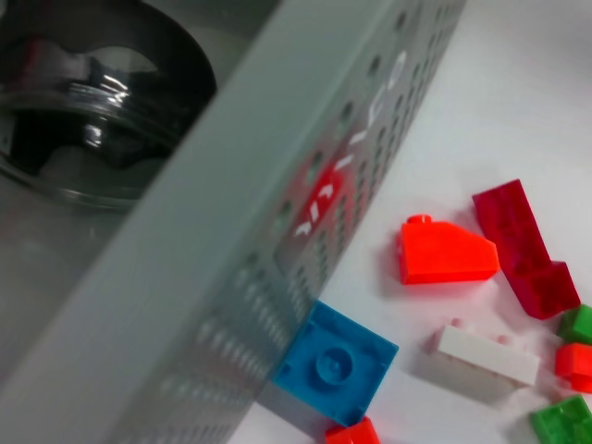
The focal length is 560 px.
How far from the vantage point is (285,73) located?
0.185 feet

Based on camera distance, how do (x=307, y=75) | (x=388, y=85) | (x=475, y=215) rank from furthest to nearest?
1. (x=475, y=215)
2. (x=388, y=85)
3. (x=307, y=75)

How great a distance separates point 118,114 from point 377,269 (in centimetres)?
10.7

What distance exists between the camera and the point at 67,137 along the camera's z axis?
0.208m

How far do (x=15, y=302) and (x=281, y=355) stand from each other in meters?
0.102

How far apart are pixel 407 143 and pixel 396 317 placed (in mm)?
69

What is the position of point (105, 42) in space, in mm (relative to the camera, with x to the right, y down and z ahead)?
(-51, -51, 157)

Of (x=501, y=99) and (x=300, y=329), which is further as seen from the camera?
(x=501, y=99)

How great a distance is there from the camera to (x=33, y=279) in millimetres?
212

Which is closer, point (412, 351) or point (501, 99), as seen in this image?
point (412, 351)

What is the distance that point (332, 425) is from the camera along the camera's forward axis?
193 millimetres

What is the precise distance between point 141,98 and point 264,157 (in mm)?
116

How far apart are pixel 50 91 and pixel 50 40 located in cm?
1.5

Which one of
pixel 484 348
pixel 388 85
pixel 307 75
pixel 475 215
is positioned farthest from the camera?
pixel 475 215

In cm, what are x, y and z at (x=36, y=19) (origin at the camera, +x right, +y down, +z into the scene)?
(-7.0, -5.7, 15.7)

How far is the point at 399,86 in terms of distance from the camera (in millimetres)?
132

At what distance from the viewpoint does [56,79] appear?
0.152 meters

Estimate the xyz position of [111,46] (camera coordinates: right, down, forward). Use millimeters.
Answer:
(-50, -50, 158)

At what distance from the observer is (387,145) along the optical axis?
0.524ft

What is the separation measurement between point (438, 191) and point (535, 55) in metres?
0.073

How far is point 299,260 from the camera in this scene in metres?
0.124

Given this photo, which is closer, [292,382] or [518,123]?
[292,382]

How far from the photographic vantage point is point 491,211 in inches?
8.09
